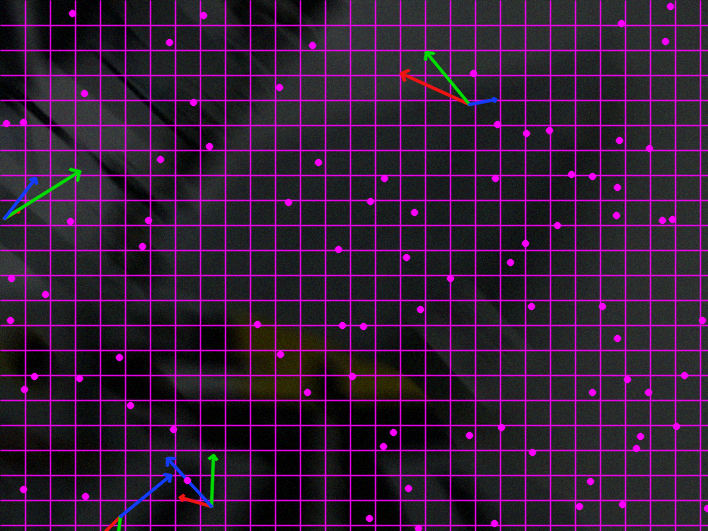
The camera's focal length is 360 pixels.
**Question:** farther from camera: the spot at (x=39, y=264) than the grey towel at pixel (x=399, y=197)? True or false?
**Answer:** true

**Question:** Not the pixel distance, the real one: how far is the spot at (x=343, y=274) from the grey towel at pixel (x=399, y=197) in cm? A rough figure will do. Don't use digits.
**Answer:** nine centimetres

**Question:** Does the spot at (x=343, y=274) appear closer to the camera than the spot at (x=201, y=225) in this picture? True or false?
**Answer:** true

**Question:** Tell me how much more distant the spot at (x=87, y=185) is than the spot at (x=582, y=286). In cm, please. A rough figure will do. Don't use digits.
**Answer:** seventy-two centimetres

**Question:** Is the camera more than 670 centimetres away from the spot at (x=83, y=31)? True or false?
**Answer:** false

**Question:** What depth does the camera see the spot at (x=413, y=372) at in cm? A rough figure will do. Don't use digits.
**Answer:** twenty-three centimetres

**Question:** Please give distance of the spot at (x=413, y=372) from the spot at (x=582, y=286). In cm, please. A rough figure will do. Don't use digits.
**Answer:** twelve centimetres

